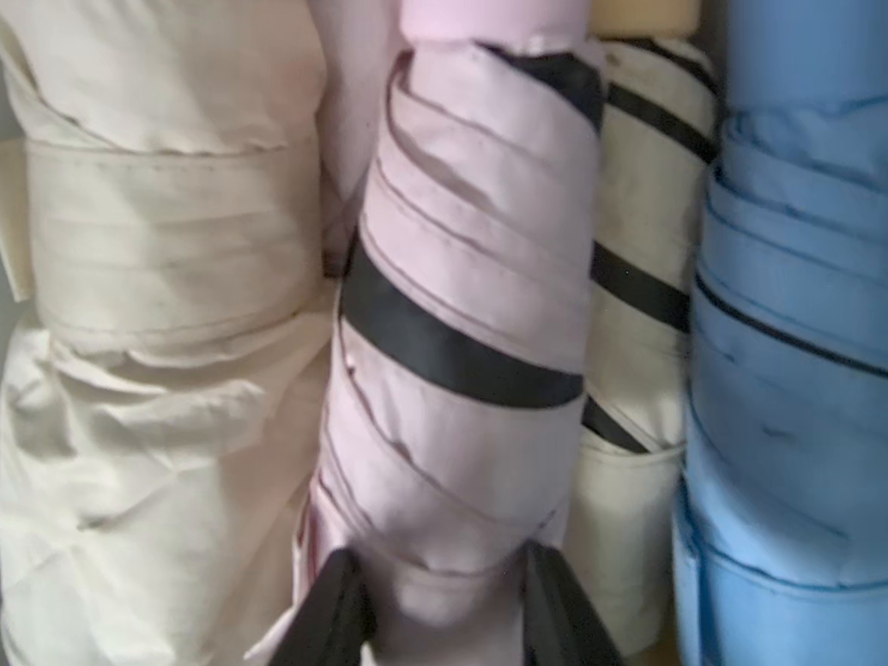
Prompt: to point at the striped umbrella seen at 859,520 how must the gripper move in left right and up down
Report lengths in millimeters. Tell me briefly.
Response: Adjust 69mm right and 8mm up.

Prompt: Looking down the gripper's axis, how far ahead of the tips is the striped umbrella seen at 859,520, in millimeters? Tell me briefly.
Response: About 6mm along the axis.

